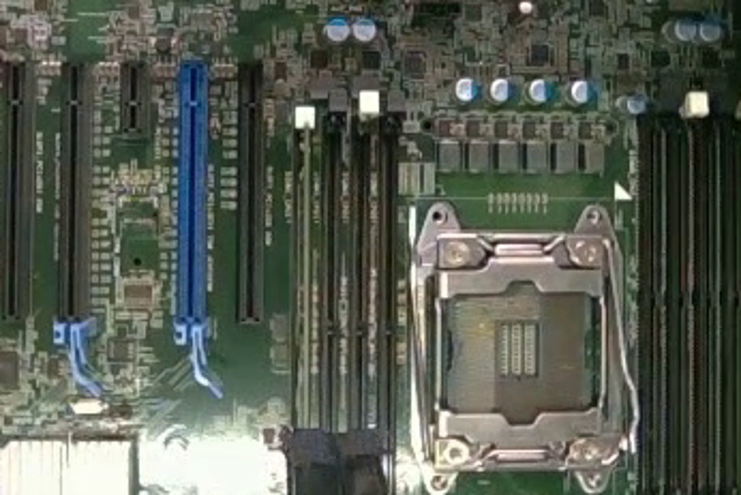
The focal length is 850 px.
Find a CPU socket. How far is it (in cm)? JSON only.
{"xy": [523, 384], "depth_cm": 29.8}
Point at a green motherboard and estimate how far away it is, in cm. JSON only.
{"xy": [101, 31], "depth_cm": 30.1}
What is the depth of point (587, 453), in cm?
29.6
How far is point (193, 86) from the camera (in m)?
0.297
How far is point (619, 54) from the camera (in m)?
0.306
